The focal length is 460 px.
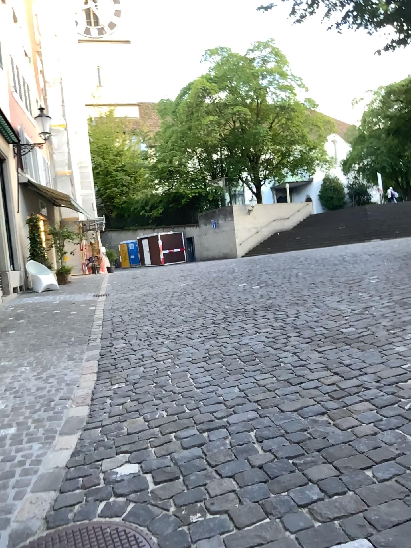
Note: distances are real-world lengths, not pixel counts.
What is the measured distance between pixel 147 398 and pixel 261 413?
1.00 meters

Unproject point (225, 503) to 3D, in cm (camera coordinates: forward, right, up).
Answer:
(208, 9, -107)

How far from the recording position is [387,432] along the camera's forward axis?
2514 millimetres

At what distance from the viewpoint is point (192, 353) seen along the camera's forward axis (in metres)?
4.64

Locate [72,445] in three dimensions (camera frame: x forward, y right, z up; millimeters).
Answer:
(2895, -833, -1120)

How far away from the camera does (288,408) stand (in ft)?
9.70

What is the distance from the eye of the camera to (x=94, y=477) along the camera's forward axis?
2.48 m

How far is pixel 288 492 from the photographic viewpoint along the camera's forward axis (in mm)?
2082

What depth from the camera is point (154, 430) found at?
294cm

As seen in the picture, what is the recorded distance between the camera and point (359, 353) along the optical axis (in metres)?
3.86

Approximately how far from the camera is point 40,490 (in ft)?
7.94

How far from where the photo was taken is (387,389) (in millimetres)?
3041

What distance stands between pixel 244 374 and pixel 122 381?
110 cm

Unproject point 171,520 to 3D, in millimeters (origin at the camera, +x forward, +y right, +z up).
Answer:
(2018, -147, -1111)

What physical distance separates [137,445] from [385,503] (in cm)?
144
